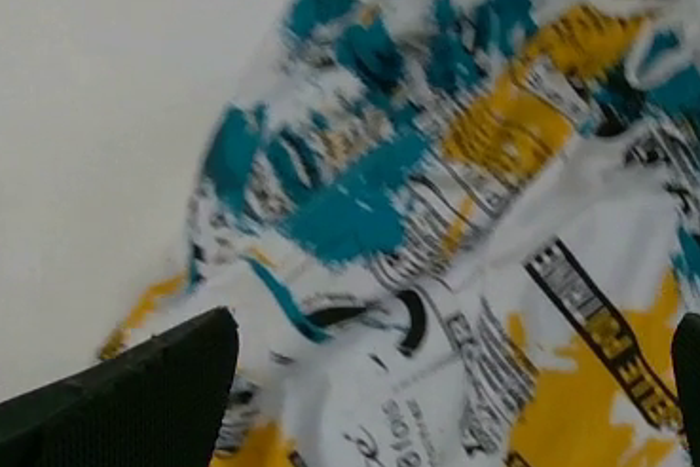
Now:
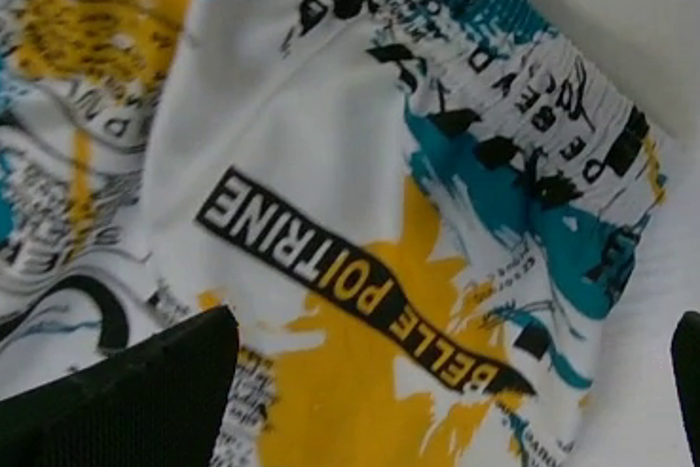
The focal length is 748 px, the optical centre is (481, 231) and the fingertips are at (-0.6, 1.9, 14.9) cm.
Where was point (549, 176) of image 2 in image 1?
out of view
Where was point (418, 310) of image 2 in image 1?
[647, 362]
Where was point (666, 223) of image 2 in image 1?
out of view
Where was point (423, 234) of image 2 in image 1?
[670, 312]
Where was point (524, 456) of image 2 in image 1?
out of view
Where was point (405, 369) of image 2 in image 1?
[621, 403]
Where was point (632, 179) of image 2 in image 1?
out of view
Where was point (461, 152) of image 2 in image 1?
out of view
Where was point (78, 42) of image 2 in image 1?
[488, 145]
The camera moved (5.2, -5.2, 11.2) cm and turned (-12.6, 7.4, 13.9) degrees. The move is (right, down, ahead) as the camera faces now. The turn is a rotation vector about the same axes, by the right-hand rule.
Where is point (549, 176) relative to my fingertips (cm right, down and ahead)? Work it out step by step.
Match in image 1: out of view, so can't triangulate
Estimated depth: about 19.5 cm
Right of the camera = (x - centre x) * depth / focal length = (549 - 481) * 19.5 / 748 = 1.8 cm
Down from the camera = (y - centre y) * depth / focal length = (176 - 231) * 19.5 / 748 = -1.4 cm
Offset = (right, down, depth) - fingertips = (1.8, -1.4, 19.5) - (-0.6, 1.9, 14.9) = (2.4, -3.3, 4.6) cm
Between the fingers? no
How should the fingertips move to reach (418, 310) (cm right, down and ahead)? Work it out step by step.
Match in image 1: (647, 362)
Lens distortion: small
Without the rotation = (647, 362) rotated by (12.6, -7.4, -13.9) degrees = (554, 166)
Parallax in y = 166 - 310 = -144 px
Pixels from centre = 166 - 231 = -65 px
Depth = (focal length * move down - pixels from centre * move ahead) / parallax = (748 * (-5.2) - (-65) * 11.2) / (-144) = (-3889.6 - (-728)) / (-144) = -3161.6 / (-144) = 22.0 cm
Right of the camera = (x - centre x) * depth / focal length = (418 - 481) * 22.0 / 748 = -1.9 cm
Down from the camera = (y - centre y) * depth / focal length = (310 - 231) * 22.0 / 748 = 2.3 cm
Offset = (right, down, depth) - fingertips = (-1.9, 2.3, 22.0) - (-0.6, 1.9, 14.9) = (-1.3, 0.4, 7.1) cm
Between the fingers? no
